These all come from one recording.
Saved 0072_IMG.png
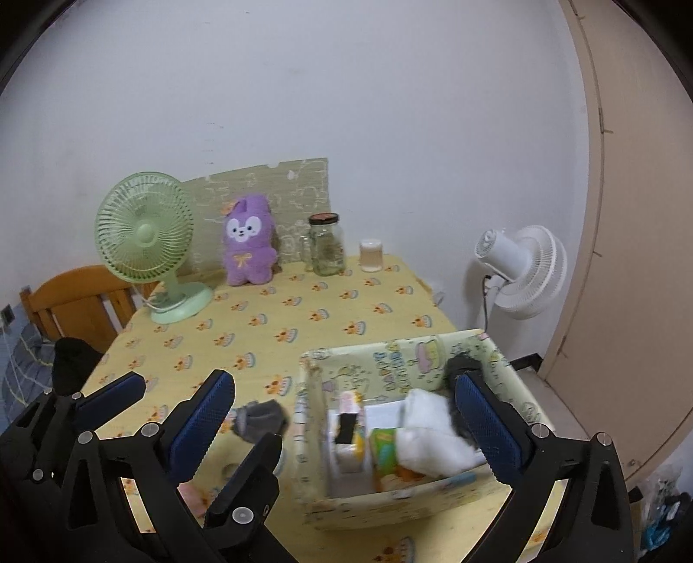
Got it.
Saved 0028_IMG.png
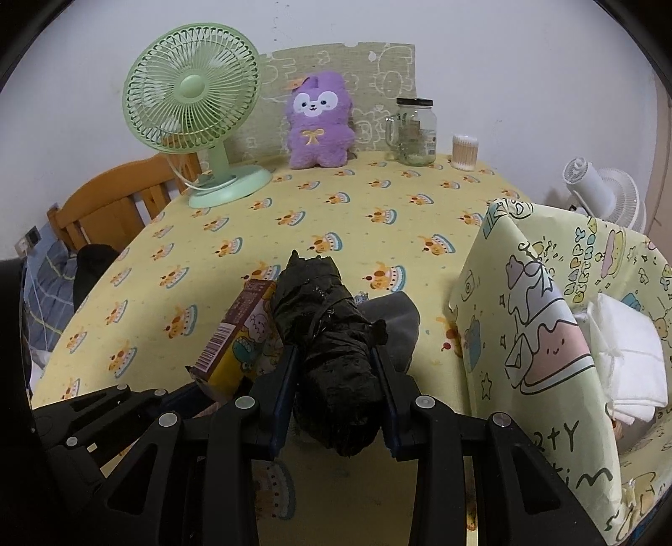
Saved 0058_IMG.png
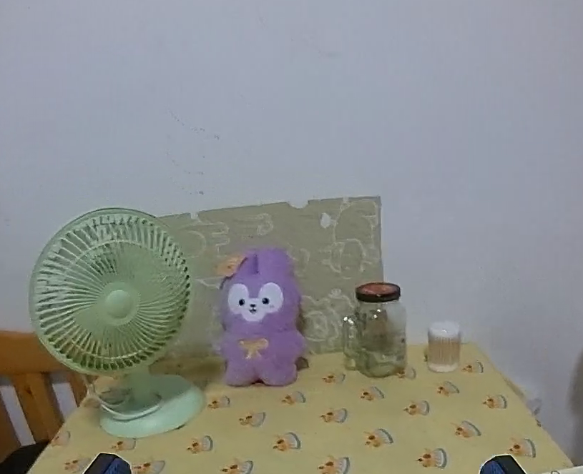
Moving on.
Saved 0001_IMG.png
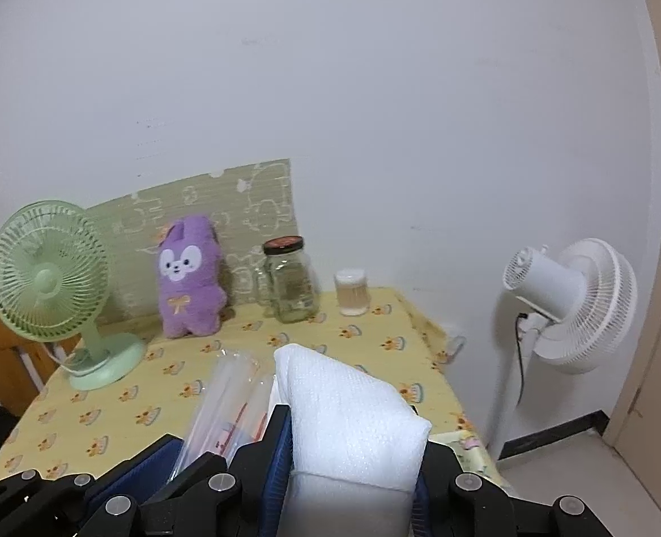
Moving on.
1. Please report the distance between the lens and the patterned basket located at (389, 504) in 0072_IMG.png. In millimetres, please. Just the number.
125
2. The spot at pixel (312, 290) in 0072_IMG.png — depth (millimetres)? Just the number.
581
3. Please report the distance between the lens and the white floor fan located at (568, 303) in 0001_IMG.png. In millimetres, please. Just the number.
550
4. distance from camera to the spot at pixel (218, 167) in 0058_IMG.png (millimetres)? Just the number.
747
